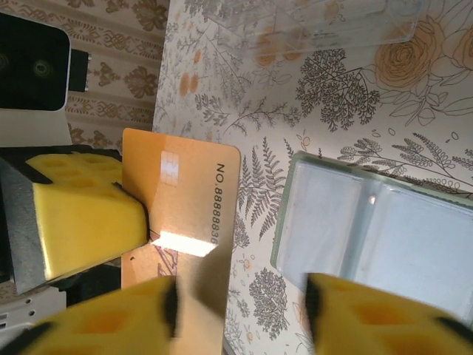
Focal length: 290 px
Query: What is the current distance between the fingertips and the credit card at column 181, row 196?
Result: Estimated at 0.035 metres.
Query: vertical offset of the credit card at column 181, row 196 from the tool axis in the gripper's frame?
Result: It's 0.026 metres up in the gripper's frame.
